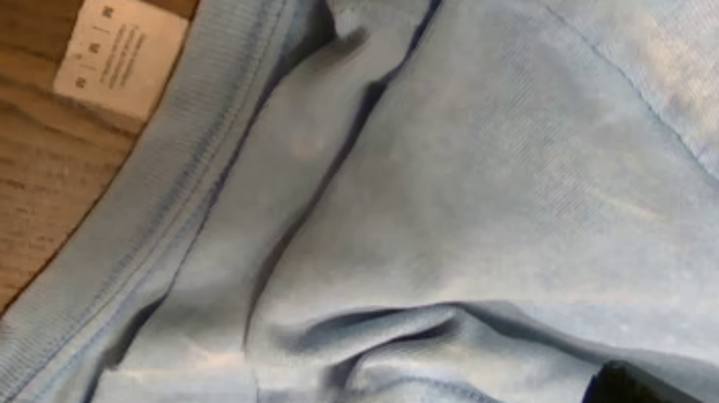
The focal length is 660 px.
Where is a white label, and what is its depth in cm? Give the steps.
Pixel: (125, 43)
Edge pixels: (72, 37), (170, 72)
Apparent size = √((170 - 72)² + (72 - 37)²) = 104 px
Actual size ≈ 2.2 cm
Distance from the camera = focal length × actual size / apparent size = 660 × 2.2 / 104 = 14.0 cm
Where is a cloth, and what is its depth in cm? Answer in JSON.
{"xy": [520, 159], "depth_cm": 14.4}
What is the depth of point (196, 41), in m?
0.146
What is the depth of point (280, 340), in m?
0.171
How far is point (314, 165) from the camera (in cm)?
15.6
